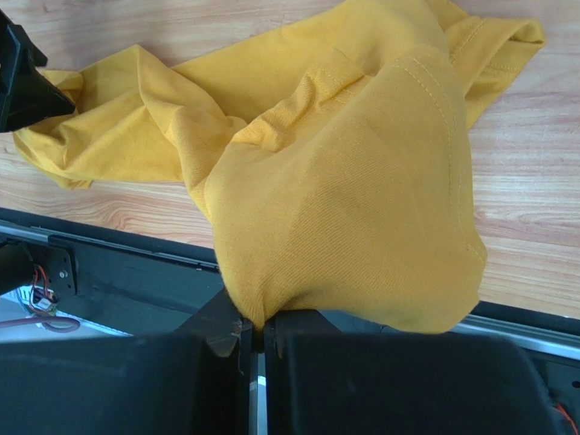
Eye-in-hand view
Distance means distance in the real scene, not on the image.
Query: How far does point x=440, y=345 sit from point x=25, y=281?
Result: 63.3cm
Query: delta depth point x=25, y=281 vs point x=440, y=345?
Result: 49.2cm
Query: Is point x=97, y=283 set back farther from the camera than point x=418, y=407? Return a boolean.
Result: true
Query: How far is point x=90, y=86 from me, looking through this camera?
Result: 41.8cm
Query: Which is further into the scene, point x=434, y=400 or point x=556, y=119?
Result: point x=556, y=119
Query: Tell me the distance between point x=418, y=407 and point x=556, y=119.
Result: 32.1cm
